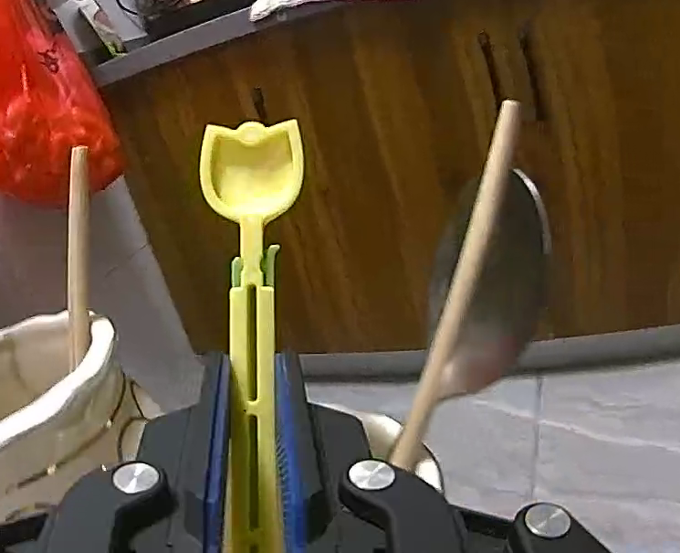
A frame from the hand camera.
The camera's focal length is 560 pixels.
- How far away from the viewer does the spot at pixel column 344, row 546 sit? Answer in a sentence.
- That's 7.3 centimeters.
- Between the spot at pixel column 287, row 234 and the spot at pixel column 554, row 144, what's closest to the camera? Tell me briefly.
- The spot at pixel column 554, row 144.
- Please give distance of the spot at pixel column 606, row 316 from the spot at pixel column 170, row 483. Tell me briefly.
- Around 103.1 centimeters, point to point.
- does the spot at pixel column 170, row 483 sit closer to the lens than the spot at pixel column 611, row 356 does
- Yes.
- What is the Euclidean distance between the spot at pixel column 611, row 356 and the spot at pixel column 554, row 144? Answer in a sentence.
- I'd say 43.7 centimeters.
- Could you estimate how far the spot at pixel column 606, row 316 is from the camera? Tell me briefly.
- About 96.6 centimeters from the camera.
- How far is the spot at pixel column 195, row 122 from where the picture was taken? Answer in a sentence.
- That's 100.9 centimeters.
